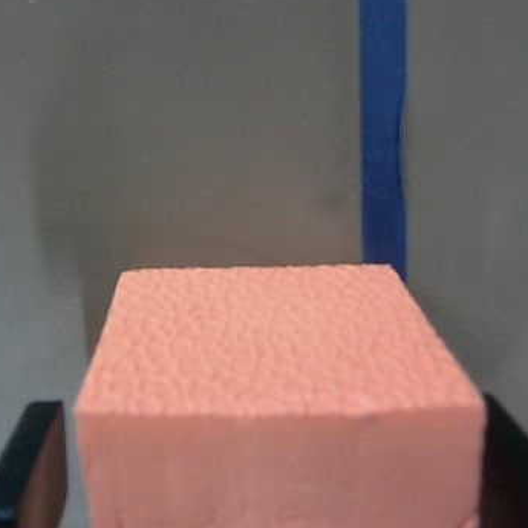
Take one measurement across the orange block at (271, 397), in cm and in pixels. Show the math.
True size ≈ 5.9 cm
Edge pixels: (78, 397), (481, 397)
Size in pixels = 481 − 78 = 403 px
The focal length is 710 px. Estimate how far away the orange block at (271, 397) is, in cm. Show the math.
Depth = focal length × true size ÷ size in pixels = 710 × 5.9 ÷ 403 = 10.4 cm
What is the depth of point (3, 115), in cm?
15.4
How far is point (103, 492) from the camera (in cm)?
10.4
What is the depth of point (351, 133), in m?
0.15
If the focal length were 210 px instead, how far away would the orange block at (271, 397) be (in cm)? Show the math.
Depth = focal length × true size ÷ size in pixels = 210 × 5.9 ÷ 403 = 3.1 cm
